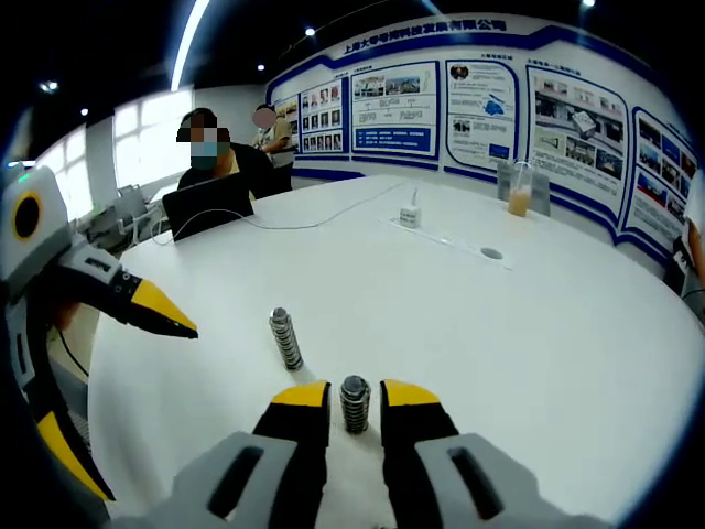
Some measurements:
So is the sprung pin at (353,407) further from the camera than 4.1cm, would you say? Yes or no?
yes
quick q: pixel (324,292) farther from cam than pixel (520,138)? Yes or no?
no
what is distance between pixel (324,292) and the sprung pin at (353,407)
roughly 17.1cm
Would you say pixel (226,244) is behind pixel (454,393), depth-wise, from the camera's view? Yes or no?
yes
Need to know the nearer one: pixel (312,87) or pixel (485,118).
pixel (485,118)
